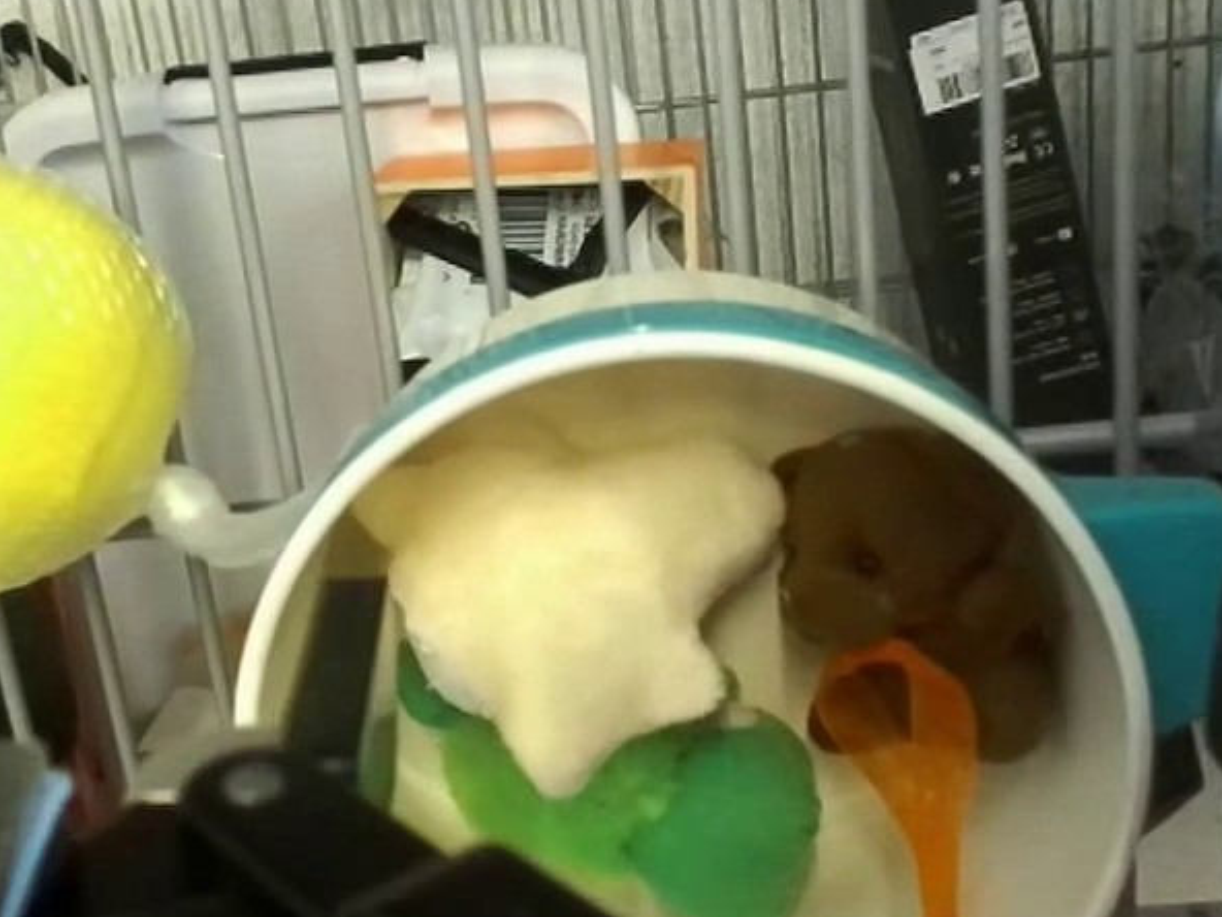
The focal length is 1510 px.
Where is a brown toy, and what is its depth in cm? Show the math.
Location: (919, 564)
Opposite edges: (778, 480), (1060, 652)
Size in the image = sqrt((1060 - 778)^2 + (652 - 480)^2) = 330 px
Physical size: about 5.0 cm
Distance from the camera = focal length * physical size / size in the image = 1510 * 5.0 / 330 = 22.9 cm
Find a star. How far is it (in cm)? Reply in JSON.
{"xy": [581, 595], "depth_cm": 22.7}
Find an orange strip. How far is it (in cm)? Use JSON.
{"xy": [923, 769], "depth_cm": 23.0}
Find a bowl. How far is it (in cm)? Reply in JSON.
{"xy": [1043, 845], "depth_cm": 21.5}
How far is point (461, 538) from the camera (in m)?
0.232
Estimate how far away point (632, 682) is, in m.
0.227
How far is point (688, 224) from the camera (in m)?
0.596
